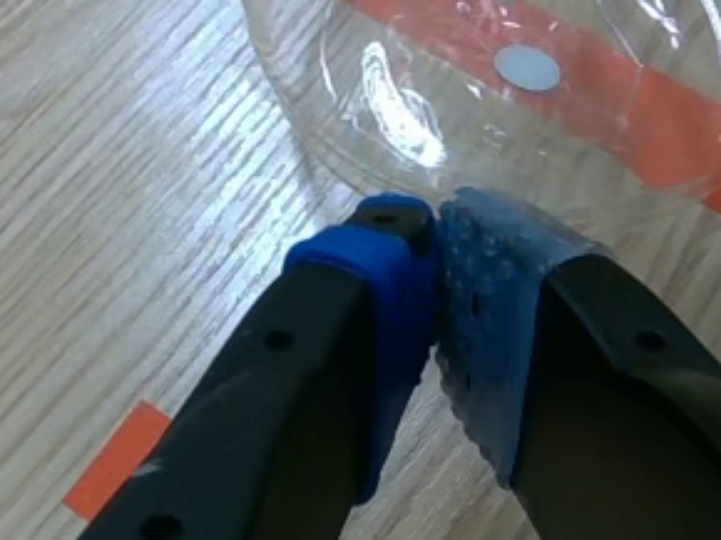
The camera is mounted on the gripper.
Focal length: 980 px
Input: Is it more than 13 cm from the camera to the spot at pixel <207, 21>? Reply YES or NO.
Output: YES
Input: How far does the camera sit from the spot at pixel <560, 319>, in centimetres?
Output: 12.0 cm
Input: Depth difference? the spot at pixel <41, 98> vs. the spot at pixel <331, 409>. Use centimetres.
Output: 7.7 cm
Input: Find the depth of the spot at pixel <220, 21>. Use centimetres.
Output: 19.3 cm
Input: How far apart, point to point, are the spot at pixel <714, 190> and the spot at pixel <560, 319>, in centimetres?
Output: 6.2 cm
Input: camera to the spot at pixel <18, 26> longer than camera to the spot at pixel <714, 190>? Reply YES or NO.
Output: YES
